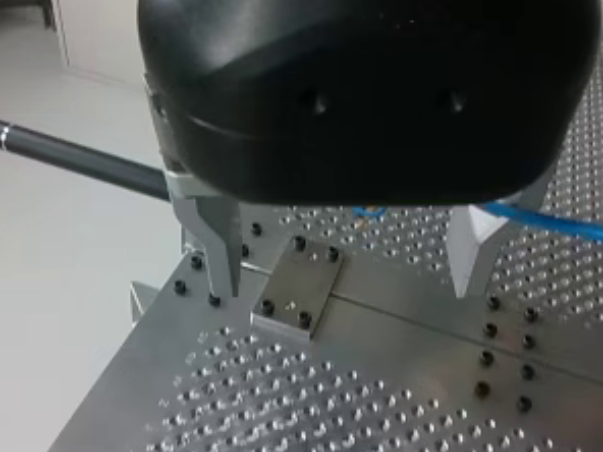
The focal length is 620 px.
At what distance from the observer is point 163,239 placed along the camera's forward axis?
5.132ft

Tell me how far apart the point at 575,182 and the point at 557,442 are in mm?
332

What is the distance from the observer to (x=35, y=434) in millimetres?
1136

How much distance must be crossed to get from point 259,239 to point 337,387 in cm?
16.0

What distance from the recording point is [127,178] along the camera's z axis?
634 mm

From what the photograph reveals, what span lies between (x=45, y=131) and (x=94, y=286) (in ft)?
1.886

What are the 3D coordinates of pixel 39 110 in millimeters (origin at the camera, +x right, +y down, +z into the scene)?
(-761, -334, 1822)

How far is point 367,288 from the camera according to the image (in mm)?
511

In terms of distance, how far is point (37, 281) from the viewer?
4.631 feet

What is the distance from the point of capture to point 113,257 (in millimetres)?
1497

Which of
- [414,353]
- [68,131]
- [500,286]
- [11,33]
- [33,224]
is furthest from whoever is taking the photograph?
[11,33]

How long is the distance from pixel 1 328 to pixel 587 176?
3.822 ft

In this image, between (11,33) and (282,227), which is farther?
(11,33)

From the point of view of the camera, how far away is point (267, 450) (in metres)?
0.393

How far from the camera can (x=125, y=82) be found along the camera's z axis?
195.7cm

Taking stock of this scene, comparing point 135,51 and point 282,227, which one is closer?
point 282,227

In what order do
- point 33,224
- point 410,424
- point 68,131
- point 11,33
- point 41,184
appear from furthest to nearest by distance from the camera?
point 11,33 → point 68,131 → point 41,184 → point 33,224 → point 410,424

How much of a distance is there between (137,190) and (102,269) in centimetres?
89.2

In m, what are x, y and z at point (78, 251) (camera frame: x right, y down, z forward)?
(-0.539, 0.062, 1.498)

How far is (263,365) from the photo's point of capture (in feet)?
1.446

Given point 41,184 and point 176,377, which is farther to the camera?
point 41,184

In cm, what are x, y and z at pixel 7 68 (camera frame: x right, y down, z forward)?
(-92.2, -49.3, 197.0)

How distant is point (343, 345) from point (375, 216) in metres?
0.159
